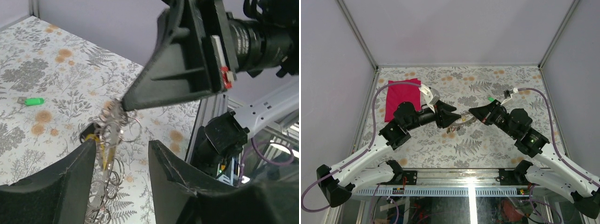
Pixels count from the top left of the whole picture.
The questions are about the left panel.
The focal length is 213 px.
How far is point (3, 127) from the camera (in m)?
0.484
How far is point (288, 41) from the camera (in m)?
0.223
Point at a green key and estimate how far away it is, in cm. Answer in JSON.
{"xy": [33, 100], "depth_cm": 54.6}
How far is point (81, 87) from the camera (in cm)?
62.5
